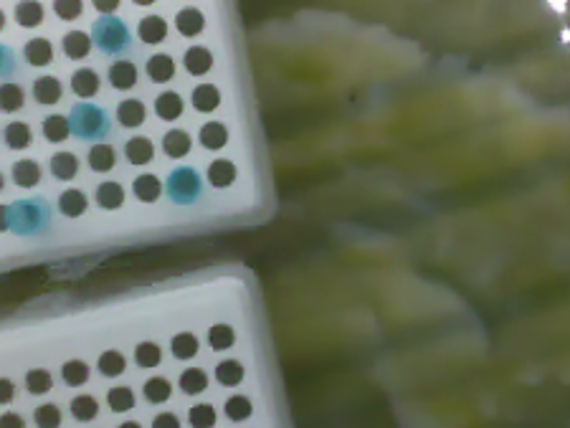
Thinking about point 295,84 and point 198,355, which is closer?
point 198,355

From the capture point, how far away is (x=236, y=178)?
334mm

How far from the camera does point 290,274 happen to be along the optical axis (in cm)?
39.5

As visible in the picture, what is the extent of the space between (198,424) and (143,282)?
0.056 meters

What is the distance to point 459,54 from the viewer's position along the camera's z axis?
388mm

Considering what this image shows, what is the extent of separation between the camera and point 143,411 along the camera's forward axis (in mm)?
345

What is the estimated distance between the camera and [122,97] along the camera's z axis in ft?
1.090

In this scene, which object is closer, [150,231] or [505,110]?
[150,231]

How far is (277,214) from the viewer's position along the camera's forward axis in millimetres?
392

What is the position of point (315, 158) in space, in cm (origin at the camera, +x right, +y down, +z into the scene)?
(1.0, -1.9, 39.1)

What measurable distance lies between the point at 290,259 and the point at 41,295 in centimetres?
8.6

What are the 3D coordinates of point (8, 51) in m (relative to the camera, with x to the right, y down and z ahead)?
(-0.080, -0.047, 0.329)

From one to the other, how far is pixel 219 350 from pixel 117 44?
0.096 m

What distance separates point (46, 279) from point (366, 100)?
12.4 cm

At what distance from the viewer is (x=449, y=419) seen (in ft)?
1.323

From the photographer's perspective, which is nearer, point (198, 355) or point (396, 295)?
point (198, 355)

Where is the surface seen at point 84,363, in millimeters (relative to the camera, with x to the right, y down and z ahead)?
(-61, 45, 345)

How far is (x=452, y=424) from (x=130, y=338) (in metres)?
0.126

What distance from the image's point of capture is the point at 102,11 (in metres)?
0.332

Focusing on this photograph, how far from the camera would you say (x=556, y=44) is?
1.276ft

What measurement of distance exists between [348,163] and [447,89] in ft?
0.137
